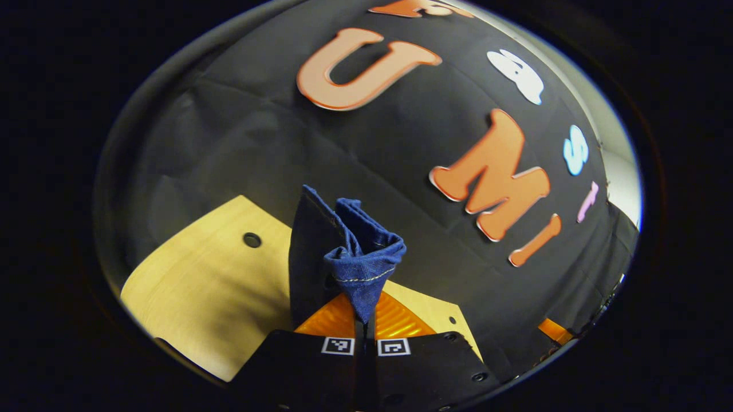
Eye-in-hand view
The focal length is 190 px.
1. Report the depth value at pixel column 509, row 247. Use inches.
22.6 inches
2. I'm checking: pixel column 378, row 272 further than 2.6 inches from the camera?
yep
3. Say the depth of pixel column 298, row 162. Use inches.
16.7 inches
